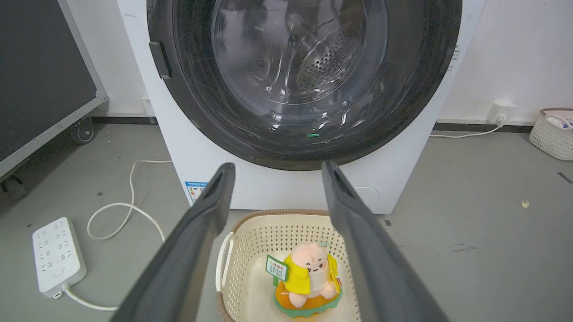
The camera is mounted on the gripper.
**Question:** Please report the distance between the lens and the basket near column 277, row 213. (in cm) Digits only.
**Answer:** 50.5

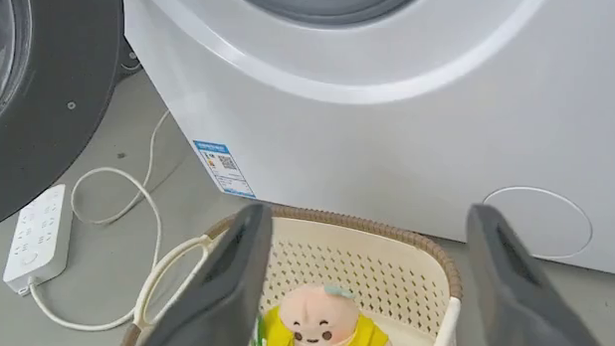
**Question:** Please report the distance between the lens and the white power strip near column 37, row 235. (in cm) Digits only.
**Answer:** 90.5

